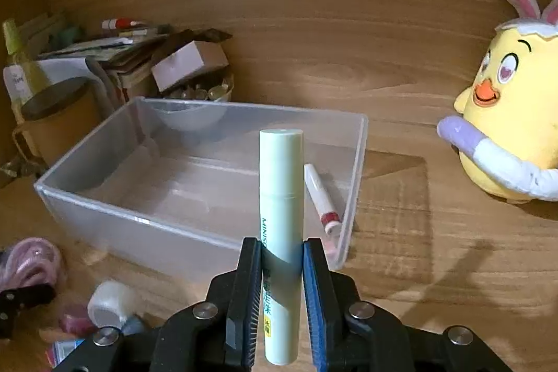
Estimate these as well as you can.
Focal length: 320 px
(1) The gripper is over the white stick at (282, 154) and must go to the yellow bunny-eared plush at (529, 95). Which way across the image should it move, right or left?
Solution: Right.
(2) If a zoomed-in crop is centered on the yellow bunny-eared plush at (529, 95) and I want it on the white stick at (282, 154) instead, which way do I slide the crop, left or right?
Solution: Left.
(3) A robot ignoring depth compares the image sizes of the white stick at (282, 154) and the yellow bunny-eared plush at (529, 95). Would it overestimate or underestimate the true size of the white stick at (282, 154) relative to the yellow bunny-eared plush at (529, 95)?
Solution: Overestimate.
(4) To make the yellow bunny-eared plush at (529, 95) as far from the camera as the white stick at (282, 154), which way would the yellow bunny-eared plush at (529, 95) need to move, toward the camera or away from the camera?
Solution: Toward the camera.
